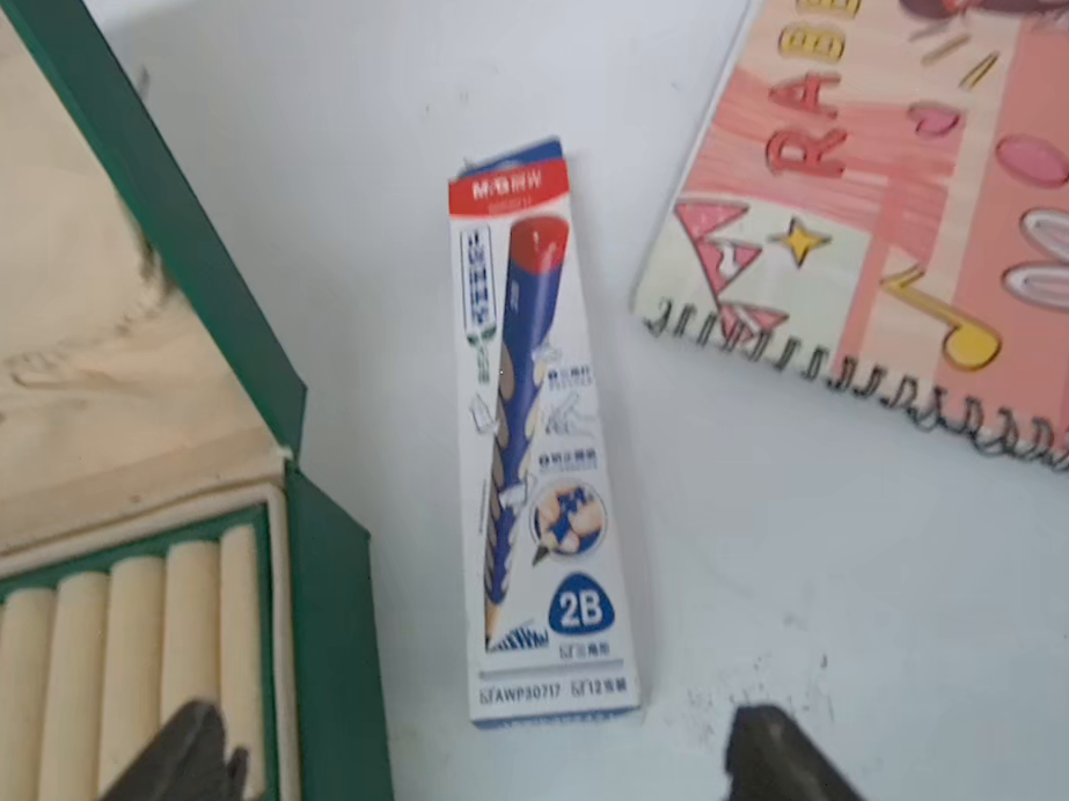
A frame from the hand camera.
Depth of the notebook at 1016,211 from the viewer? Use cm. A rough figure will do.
26
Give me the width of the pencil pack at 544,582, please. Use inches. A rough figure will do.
2
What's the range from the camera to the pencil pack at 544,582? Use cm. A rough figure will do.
23
